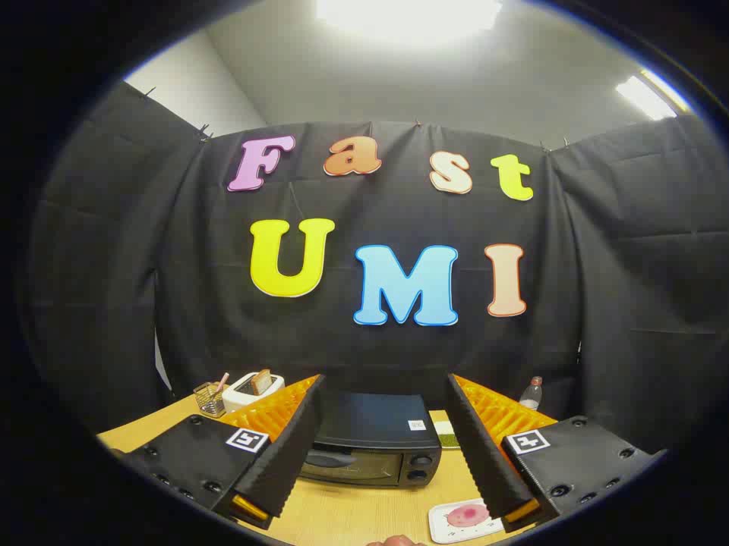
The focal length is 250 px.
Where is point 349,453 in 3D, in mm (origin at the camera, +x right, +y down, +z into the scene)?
(-38, 338, 292)

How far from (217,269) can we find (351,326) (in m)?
0.55

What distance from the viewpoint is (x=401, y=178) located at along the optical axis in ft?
2.74

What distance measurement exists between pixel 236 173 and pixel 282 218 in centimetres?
36.7

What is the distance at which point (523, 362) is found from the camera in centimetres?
73.2

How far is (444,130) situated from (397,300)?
885 millimetres

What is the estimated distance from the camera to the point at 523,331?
0.75 m

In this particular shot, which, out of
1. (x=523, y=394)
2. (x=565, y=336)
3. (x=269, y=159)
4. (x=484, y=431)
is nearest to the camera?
(x=484, y=431)

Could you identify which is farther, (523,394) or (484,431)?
(523,394)

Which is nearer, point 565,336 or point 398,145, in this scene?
point 565,336

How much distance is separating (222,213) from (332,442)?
931 millimetres

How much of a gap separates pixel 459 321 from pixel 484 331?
109 millimetres

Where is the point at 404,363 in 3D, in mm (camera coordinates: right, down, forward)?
(125, 345, 751)

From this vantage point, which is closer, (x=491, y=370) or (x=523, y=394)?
(x=523, y=394)

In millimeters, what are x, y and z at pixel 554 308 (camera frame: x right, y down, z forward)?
(707, 152, 704)

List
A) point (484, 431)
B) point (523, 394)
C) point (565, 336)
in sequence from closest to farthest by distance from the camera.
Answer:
1. point (484, 431)
2. point (523, 394)
3. point (565, 336)

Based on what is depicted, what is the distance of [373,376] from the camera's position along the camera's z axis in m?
0.75

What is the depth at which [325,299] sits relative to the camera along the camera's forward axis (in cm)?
78.2

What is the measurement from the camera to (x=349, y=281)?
78.9 cm

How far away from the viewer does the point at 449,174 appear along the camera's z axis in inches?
32.89

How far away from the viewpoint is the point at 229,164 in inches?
33.58

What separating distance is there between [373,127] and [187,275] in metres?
1.04

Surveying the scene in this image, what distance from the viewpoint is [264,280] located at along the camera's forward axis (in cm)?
78.8
